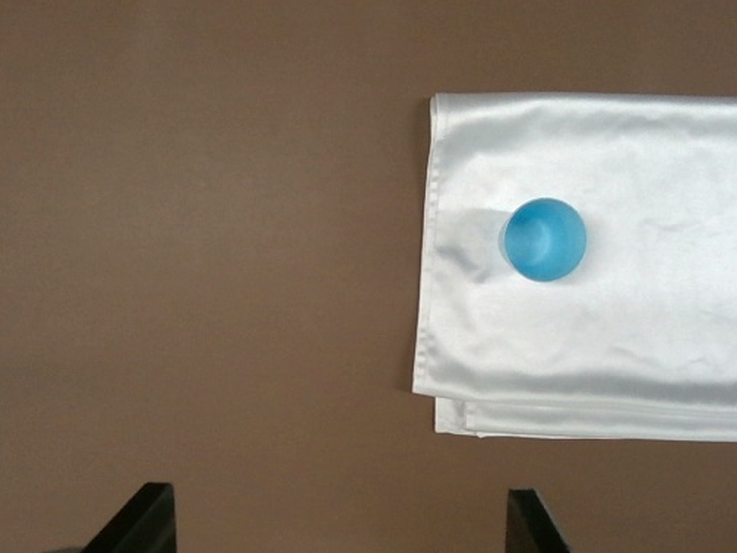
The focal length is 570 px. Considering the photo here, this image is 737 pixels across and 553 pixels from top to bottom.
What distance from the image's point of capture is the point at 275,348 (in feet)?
2.007

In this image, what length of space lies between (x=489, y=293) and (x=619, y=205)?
0.162 metres

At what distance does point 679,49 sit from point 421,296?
1.194 feet

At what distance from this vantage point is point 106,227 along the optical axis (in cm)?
61.5

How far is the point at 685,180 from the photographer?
579mm

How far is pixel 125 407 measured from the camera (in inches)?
24.51

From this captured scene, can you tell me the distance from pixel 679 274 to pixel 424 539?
15.51 inches

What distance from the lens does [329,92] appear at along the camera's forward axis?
0.598 meters

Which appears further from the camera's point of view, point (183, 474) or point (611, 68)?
point (183, 474)

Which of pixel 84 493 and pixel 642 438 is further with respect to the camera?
pixel 84 493

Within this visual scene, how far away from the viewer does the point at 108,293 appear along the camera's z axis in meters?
0.618

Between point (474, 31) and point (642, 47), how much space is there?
17.2 centimetres

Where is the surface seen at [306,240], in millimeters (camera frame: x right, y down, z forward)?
(-66, -37, 605)

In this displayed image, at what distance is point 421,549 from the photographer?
614mm

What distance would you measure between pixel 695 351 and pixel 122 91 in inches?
26.14

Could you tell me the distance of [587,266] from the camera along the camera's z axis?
58.8 centimetres

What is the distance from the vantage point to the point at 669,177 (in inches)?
22.81

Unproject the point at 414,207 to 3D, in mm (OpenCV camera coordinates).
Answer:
(48, -72, 598)

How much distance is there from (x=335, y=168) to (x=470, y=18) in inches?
8.12

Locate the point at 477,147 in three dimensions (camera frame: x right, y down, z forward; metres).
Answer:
(0.111, -0.131, 0.579)
